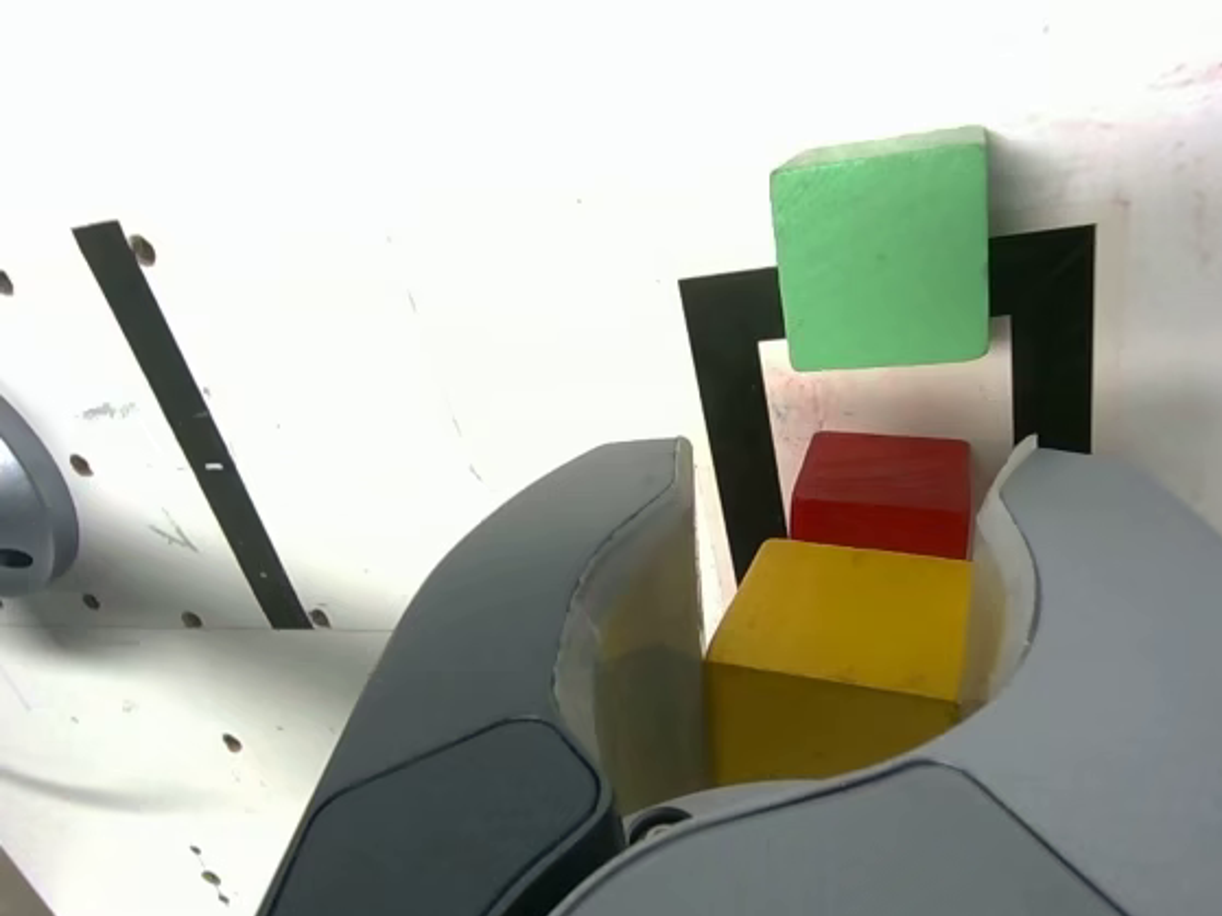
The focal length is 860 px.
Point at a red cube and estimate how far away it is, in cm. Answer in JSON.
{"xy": [884, 492], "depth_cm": 18.8}
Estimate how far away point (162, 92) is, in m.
0.231
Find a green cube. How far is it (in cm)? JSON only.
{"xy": [879, 248], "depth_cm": 16.3}
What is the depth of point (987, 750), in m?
0.064
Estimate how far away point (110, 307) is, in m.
0.272
